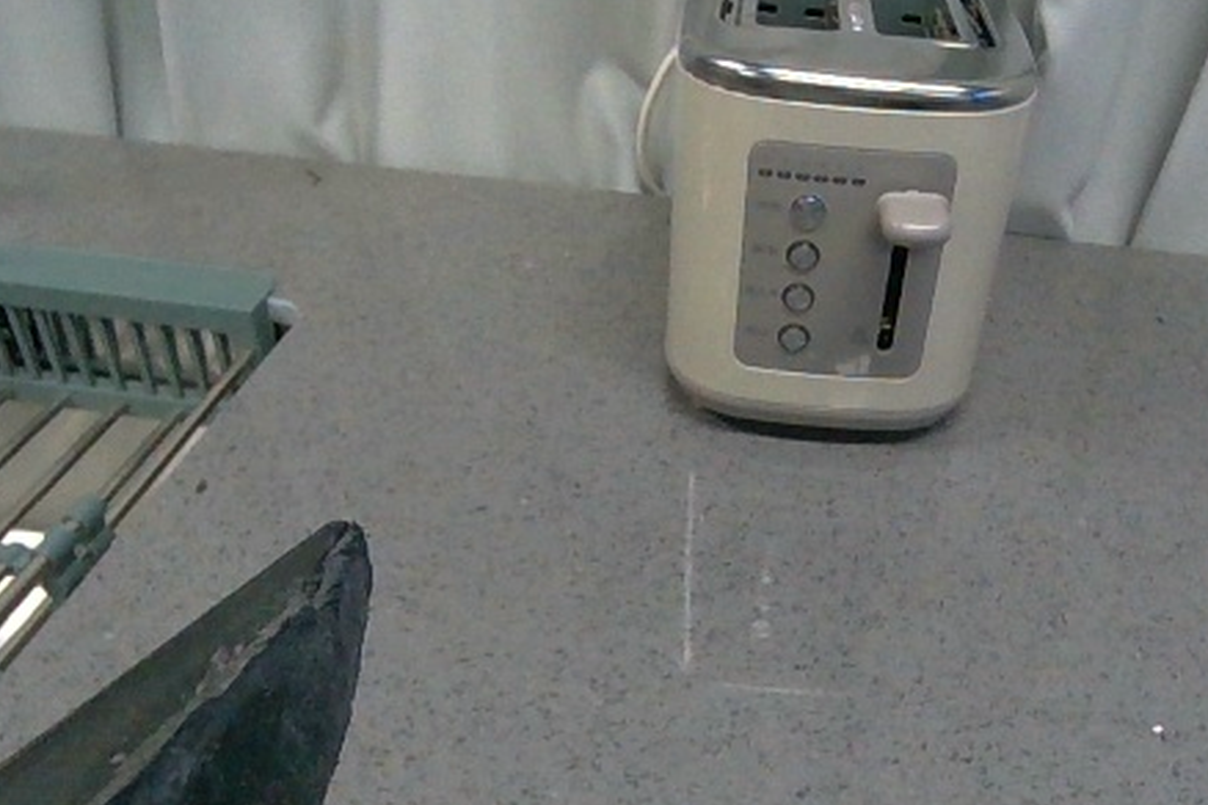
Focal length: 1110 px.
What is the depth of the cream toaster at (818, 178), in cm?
46.8
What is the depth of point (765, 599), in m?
0.443
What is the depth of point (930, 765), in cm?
38.1
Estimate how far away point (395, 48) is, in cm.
72.2
